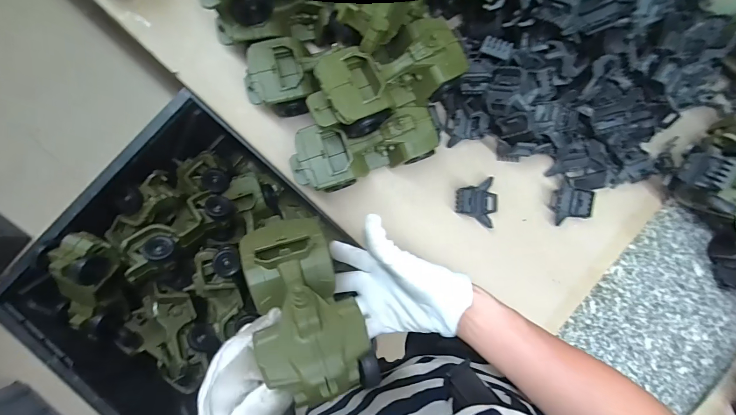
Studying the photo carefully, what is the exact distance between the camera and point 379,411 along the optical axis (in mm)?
351

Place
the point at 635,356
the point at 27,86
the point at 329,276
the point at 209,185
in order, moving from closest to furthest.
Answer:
the point at 329,276 → the point at 635,356 → the point at 209,185 → the point at 27,86

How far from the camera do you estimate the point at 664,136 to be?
20.09 inches

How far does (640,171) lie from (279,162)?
0.504 m

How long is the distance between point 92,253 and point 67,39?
156.6 cm

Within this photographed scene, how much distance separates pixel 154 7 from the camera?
501 mm

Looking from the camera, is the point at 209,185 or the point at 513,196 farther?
the point at 209,185

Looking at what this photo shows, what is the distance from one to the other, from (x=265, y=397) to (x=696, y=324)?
59.9 centimetres

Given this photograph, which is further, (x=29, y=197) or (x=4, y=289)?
(x=29, y=197)

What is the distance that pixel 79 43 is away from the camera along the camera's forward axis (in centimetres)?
155.4

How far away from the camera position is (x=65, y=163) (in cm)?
155.7

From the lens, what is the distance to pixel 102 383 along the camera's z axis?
0.523 metres

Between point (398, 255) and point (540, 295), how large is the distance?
283mm

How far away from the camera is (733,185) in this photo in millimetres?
415

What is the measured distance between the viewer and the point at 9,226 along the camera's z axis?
1117mm

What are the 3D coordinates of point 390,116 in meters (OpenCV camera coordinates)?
(0.028, -0.111, 0.432)

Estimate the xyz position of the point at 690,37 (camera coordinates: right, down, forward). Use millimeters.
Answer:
(447, -236, 493)

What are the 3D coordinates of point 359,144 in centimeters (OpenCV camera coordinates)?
(-1.0, -7.7, 43.4)

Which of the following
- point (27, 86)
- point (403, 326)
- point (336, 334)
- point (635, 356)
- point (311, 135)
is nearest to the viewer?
point (336, 334)

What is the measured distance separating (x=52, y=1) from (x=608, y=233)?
207.4 cm

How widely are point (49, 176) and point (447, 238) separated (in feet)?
5.919

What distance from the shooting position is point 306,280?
322 millimetres

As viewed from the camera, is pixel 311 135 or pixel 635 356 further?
pixel 635 356
